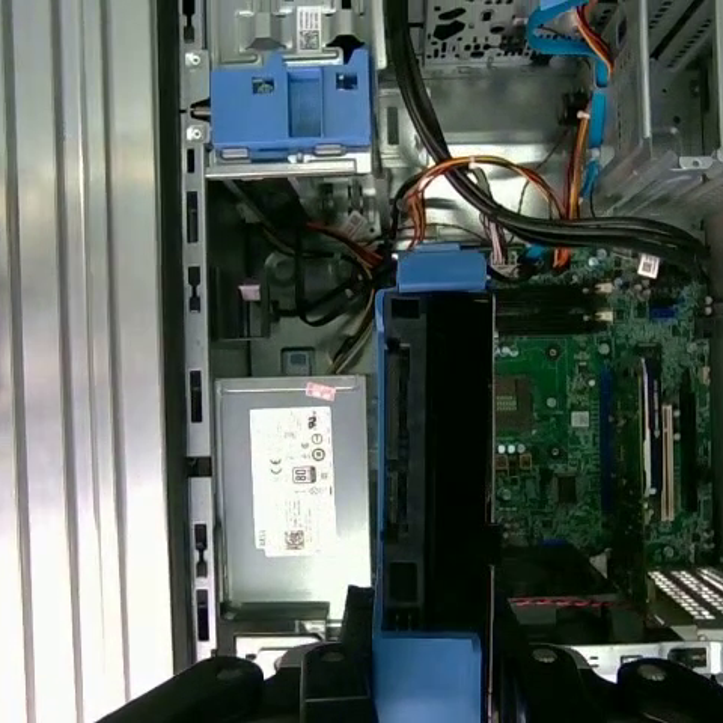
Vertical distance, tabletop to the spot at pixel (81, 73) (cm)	0.0
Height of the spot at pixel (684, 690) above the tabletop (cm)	37.0
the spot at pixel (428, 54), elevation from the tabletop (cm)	1.8
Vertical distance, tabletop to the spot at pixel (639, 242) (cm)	8.9
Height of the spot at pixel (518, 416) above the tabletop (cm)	2.1
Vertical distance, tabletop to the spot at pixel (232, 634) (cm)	17.0
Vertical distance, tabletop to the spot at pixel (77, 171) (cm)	0.0
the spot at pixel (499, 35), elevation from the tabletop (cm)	4.2
